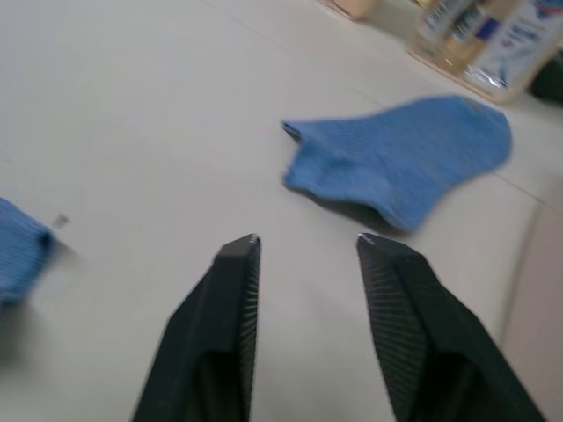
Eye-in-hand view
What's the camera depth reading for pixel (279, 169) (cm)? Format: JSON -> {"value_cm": 19.9}
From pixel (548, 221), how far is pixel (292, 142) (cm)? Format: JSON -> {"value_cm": 18.1}
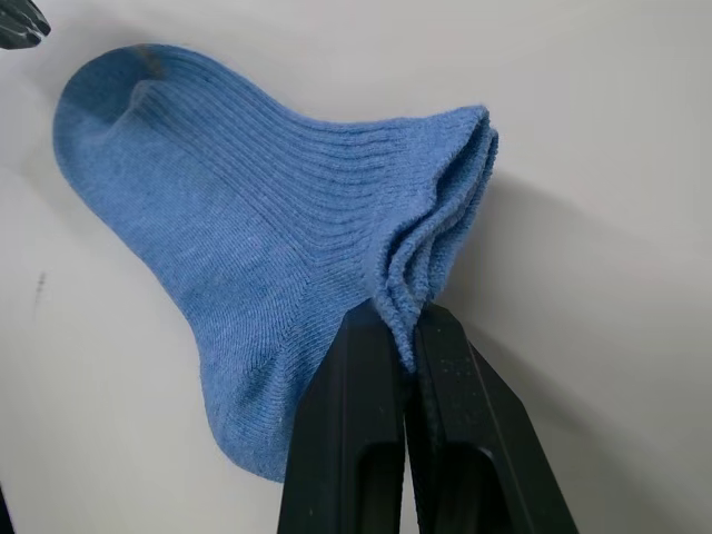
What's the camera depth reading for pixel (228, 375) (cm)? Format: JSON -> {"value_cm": 10.9}
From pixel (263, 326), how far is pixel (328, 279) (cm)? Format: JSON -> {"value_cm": 2.1}
